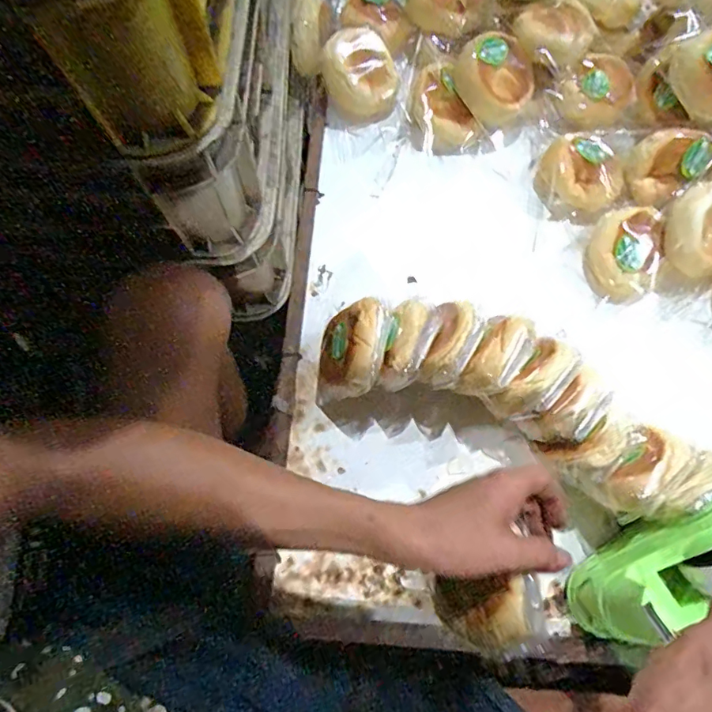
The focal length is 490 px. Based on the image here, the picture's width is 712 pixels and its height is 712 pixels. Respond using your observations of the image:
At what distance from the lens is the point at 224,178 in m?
0.368

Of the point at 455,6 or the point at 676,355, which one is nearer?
the point at 676,355

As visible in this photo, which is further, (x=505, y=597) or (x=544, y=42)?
(x=544, y=42)

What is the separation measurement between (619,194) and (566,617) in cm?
45.9

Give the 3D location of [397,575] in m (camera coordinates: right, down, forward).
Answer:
(0.041, 0.216, 0.482)

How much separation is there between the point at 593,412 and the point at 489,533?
19.3cm

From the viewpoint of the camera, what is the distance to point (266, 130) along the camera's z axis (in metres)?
0.471

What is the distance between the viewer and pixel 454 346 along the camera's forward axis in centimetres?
45.1

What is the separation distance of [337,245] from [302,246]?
0.046 meters

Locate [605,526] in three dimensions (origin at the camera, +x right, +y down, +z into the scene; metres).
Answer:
(0.249, 0.170, 0.488)

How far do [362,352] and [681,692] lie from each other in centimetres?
31.2

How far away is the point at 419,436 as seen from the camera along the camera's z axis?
52.2 centimetres

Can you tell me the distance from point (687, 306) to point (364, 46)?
1.575 ft

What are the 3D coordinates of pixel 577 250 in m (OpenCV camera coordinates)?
(0.260, -0.124, 0.572)

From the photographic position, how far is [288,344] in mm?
548

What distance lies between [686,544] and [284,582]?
1.175ft

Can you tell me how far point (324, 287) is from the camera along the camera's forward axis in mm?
571

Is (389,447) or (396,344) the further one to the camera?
(389,447)

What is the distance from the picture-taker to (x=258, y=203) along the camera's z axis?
0.435 metres

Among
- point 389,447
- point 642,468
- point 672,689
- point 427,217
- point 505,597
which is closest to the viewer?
point 672,689

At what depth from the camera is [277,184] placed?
466 mm

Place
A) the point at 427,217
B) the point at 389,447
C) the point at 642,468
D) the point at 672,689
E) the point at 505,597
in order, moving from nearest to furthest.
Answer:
the point at 672,689 → the point at 505,597 → the point at 642,468 → the point at 389,447 → the point at 427,217

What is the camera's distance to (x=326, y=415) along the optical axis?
1.728 feet
